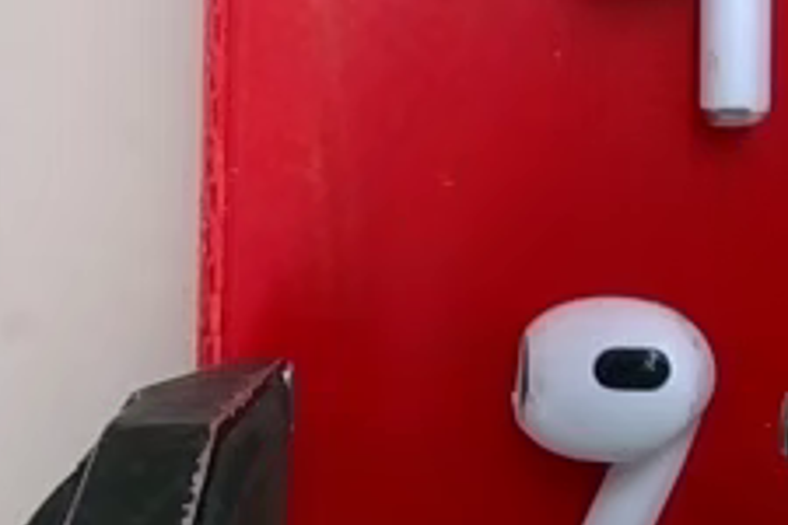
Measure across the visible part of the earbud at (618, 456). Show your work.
Actual size ≈ 1.7 cm
Edge pixels: (516, 416), (679, 481)
Apparent size = √((679 − 516)² + (481 − 416)²) = 175 px
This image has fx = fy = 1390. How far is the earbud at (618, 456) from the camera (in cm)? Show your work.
Distance = focal length × actual size ÷ apparent size = 1390 × 1.7 ÷ 175 = 13.5 cm
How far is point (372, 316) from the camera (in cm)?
13.1
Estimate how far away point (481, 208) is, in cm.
13.0
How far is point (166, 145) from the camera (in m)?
0.128
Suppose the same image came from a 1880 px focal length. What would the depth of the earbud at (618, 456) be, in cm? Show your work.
Distance = focal length × actual size ÷ apparent size = 1880 × 1.7 ÷ 175 = 18.3 cm
